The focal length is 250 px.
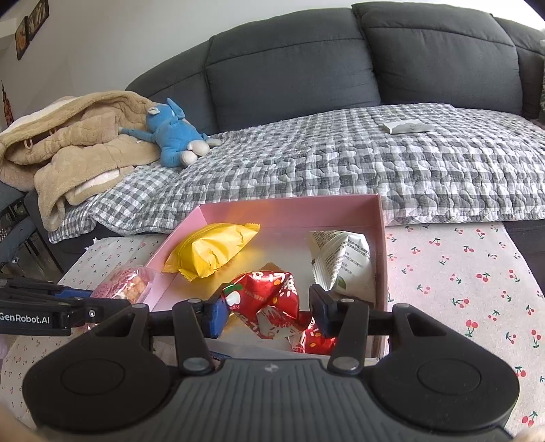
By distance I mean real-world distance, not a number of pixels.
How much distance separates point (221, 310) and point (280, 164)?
315mm

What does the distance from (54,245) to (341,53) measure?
4.111 ft

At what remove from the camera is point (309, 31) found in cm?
64.7

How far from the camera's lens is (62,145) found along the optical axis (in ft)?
2.133

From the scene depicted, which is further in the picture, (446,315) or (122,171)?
(122,171)

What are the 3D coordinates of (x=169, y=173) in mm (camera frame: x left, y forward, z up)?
(281, 657, 163)

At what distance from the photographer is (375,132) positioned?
0.390 meters

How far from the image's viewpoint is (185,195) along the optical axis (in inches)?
17.05

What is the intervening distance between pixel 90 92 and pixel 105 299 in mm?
1726

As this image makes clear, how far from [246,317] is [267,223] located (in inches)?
8.90

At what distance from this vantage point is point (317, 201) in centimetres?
29.8

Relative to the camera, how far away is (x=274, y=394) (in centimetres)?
4.6

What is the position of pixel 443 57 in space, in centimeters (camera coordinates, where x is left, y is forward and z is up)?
(-52.8, 49.5, 53.1)

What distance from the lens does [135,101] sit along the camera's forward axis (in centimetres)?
82.0

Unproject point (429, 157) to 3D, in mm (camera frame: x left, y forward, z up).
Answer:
(-214, 282, 99)

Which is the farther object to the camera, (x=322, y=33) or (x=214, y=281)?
(x=322, y=33)

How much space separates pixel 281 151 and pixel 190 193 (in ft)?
0.590

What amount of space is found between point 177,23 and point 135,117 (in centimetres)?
54.6

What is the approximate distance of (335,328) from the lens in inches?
3.78

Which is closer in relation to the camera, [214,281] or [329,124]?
[214,281]

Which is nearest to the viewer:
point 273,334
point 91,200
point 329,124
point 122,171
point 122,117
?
point 273,334

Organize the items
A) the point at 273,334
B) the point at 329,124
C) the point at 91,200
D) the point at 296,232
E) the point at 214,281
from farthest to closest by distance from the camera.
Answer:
the point at 91,200 > the point at 329,124 > the point at 296,232 > the point at 214,281 > the point at 273,334

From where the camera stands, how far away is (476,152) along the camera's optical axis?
0.856 feet
